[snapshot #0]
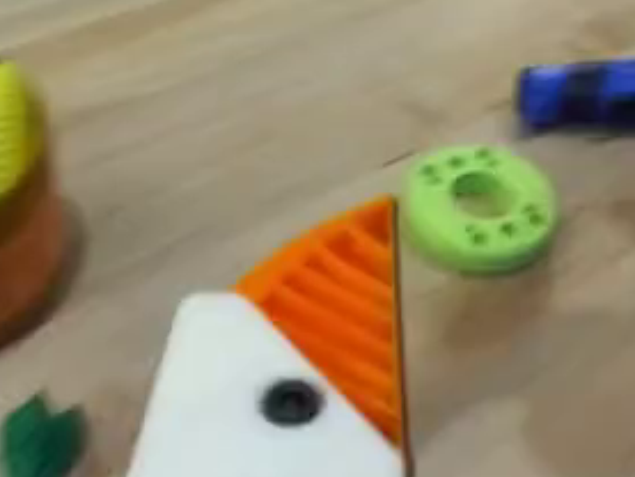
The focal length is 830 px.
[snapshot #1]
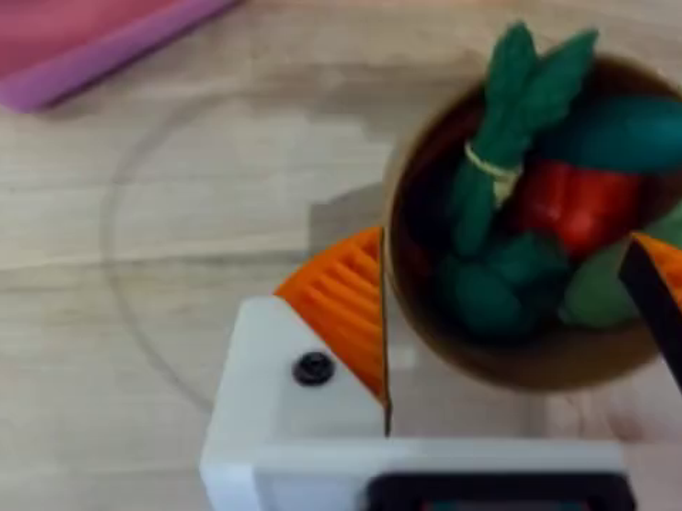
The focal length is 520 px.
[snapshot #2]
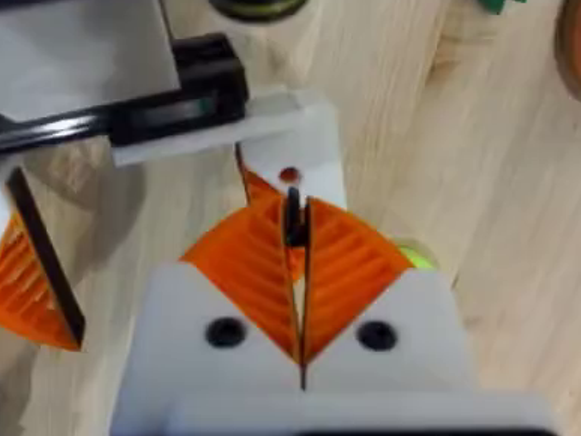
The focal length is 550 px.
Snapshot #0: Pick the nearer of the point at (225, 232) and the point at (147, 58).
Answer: the point at (225, 232)
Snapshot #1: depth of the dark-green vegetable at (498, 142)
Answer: 21 centimeters
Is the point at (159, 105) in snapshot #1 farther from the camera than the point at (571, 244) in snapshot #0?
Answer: no
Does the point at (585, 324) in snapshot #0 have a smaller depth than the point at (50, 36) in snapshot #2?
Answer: no
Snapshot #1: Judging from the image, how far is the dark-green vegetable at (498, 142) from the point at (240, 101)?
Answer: 17 centimeters
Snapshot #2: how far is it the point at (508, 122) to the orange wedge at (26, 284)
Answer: 37 centimeters
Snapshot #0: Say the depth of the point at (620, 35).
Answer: 62 centimeters
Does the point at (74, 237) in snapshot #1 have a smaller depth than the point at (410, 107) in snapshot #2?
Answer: yes
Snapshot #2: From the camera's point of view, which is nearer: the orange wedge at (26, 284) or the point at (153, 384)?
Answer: the point at (153, 384)
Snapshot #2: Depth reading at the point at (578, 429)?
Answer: 65 centimeters
